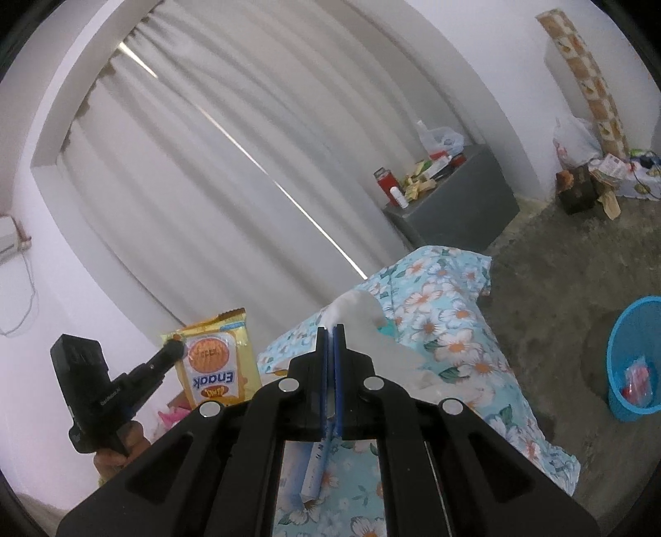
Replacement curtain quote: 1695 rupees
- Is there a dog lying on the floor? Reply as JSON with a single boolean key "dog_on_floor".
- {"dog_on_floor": false}
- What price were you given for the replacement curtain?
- The replacement curtain was quoted at 1695 rupees.
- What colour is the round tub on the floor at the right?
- Blue
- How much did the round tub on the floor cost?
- Can't tell from the photo.
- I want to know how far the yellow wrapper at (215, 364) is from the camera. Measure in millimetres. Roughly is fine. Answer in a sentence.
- The camera depth at the yellow wrapper at (215, 364) is 221 mm.
